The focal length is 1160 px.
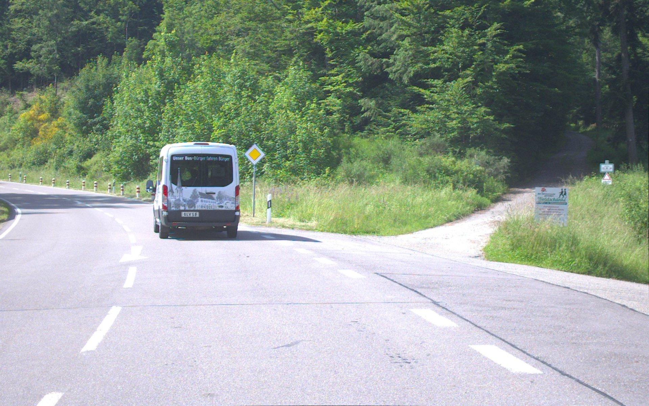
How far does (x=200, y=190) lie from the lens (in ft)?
93.2

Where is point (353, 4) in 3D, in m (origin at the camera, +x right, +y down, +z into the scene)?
(2.13, -13.16, 78.92)

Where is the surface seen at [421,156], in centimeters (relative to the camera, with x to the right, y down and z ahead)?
(461, -197, 5406)

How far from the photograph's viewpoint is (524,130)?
64115mm

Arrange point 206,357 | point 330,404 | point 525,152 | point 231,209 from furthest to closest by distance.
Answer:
1. point 525,152
2. point 231,209
3. point 206,357
4. point 330,404

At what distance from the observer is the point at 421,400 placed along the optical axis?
8069mm

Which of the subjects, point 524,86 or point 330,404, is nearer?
point 330,404

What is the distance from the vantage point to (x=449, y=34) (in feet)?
203

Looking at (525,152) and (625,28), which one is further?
(625,28)

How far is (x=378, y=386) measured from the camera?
28.3 ft

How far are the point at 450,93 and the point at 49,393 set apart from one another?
52930 mm

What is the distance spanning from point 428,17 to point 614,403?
55.2 m

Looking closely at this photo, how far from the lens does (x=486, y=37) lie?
199ft

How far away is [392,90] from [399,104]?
1308mm

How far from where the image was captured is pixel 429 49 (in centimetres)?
6338

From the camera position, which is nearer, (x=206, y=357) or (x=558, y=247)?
(x=206, y=357)

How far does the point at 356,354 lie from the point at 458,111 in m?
51.4

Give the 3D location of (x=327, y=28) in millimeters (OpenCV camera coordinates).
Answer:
(296, -10508, 71953)

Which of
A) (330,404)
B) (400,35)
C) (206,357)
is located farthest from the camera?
(400,35)

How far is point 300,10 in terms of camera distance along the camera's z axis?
244 ft

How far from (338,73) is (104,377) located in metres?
69.1

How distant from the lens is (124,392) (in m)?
8.51

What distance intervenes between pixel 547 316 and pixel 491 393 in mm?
5162
